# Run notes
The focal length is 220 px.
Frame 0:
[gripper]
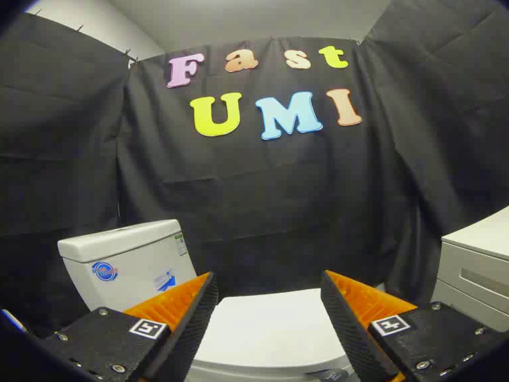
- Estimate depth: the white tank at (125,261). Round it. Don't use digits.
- thirty-six centimetres
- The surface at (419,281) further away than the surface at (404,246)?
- nope
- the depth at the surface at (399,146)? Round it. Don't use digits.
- one hundred two centimetres
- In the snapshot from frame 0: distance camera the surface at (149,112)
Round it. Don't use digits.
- one hundred twenty-three centimetres
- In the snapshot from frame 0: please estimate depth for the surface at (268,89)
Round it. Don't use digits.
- one hundred thirty-one centimetres
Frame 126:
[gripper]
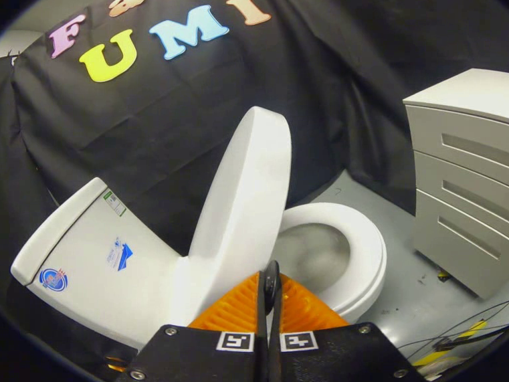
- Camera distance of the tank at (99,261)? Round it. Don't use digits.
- twenty-eight centimetres
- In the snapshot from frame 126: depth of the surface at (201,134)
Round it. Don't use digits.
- one hundred two centimetres
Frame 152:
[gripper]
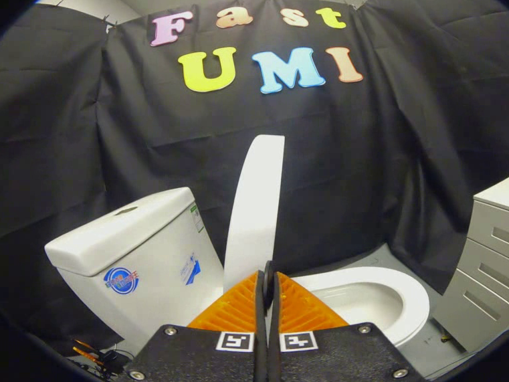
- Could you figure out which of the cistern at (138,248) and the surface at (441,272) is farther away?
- the surface at (441,272)
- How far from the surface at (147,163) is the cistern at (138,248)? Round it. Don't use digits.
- eighty-nine centimetres
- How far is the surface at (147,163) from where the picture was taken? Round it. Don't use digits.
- one hundred centimetres
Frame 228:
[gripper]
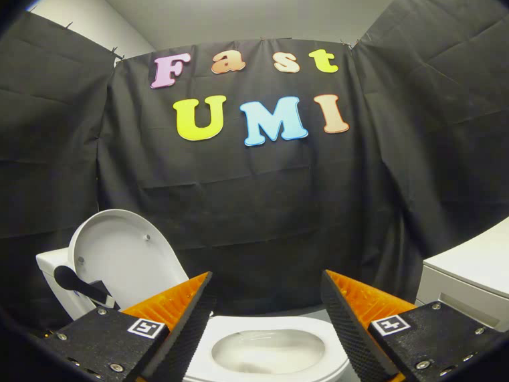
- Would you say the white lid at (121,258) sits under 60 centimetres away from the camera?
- yep
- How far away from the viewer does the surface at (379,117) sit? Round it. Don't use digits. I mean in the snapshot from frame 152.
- one hundred twelve centimetres
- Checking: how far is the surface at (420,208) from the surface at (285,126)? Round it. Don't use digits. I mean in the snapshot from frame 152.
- ninety-three centimetres
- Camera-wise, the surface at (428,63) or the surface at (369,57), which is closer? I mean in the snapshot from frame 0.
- the surface at (428,63)
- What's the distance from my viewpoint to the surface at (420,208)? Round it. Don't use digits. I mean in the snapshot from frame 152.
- ninety-seven centimetres
